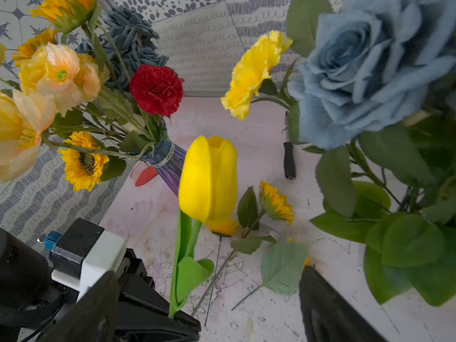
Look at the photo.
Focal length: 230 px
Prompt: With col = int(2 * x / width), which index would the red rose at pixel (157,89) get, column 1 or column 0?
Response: column 0

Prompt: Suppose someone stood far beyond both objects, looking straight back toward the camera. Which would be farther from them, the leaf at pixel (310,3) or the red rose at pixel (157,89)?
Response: the leaf

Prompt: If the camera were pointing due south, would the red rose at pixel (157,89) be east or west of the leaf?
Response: east

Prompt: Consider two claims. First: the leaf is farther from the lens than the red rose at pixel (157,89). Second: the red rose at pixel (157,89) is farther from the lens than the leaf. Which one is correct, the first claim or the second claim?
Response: the second claim

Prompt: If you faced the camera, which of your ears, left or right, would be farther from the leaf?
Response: right

